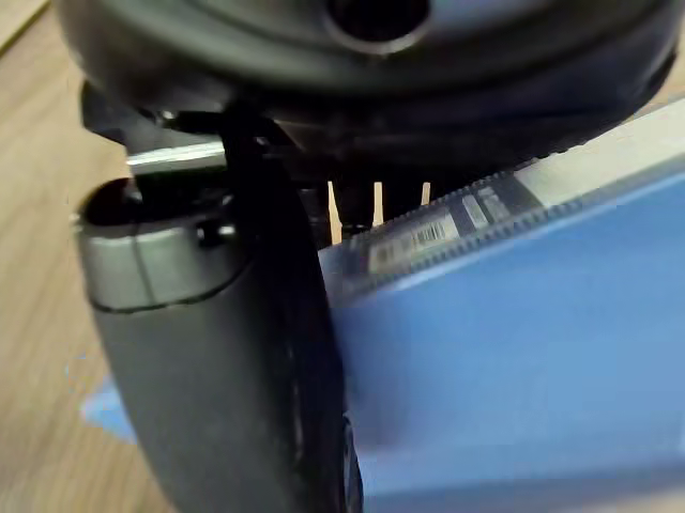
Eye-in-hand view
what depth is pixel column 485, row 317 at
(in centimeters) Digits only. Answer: 8
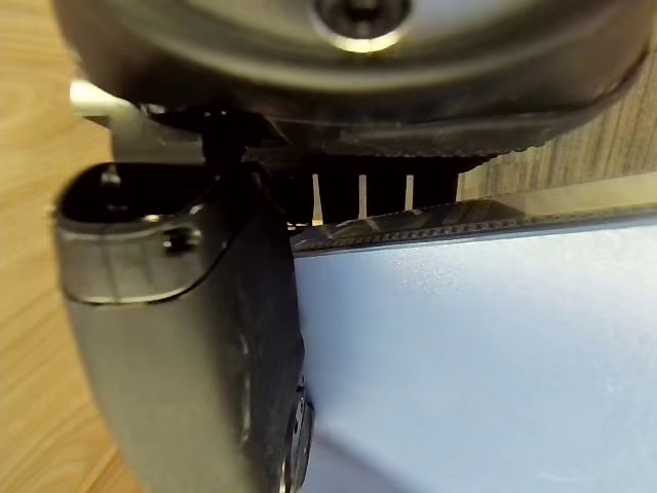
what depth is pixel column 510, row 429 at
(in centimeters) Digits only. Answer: 8
